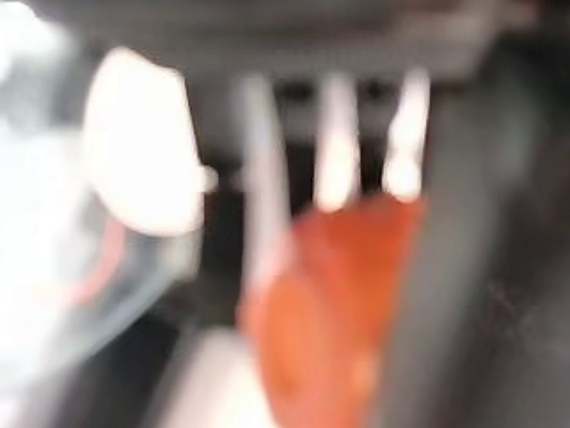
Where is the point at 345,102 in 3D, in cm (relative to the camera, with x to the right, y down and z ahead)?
(1.4, -2.6, 12.5)

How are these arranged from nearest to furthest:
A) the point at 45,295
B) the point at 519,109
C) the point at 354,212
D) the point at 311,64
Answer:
the point at 519,109 < the point at 311,64 < the point at 354,212 < the point at 45,295

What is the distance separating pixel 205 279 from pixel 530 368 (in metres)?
0.080

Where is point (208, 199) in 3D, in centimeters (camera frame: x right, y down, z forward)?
(-1.7, -0.3, 12.6)

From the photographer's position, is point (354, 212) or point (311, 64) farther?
point (354, 212)

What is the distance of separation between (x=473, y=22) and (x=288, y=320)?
92mm

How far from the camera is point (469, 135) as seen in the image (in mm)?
60

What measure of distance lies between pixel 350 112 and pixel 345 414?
71 millimetres

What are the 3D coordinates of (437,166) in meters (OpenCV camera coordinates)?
(0.019, -0.006, 0.065)

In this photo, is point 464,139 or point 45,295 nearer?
point 464,139

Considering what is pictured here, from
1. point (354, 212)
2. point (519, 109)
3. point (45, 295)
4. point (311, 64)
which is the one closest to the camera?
point (519, 109)

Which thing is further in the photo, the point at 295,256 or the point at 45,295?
the point at 45,295

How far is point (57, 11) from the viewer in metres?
0.080

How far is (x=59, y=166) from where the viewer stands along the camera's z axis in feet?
1.425

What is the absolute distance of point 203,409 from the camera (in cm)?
83.8

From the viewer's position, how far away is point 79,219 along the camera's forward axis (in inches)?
18.14

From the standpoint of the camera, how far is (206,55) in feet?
0.269

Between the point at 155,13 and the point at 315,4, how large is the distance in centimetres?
2.3

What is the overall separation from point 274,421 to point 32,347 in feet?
1.205

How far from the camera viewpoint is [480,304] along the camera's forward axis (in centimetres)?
6.1

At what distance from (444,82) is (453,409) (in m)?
0.046

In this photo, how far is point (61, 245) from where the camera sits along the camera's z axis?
454mm

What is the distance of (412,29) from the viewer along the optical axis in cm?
6.5
